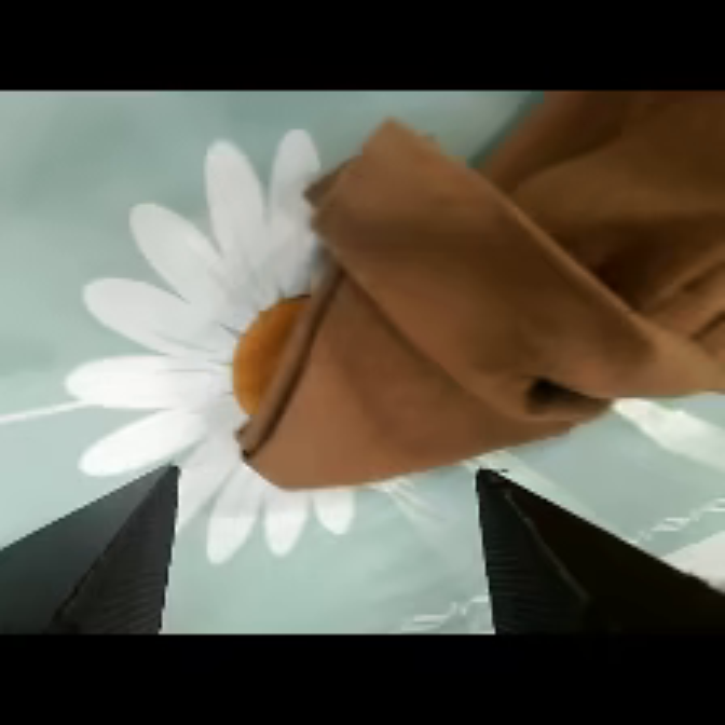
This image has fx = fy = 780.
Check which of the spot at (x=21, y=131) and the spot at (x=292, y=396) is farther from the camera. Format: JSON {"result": "spot at (x=292, y=396)"}
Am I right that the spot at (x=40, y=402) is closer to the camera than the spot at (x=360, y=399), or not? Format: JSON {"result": true}
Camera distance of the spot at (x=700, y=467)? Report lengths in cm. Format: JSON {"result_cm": 34.4}
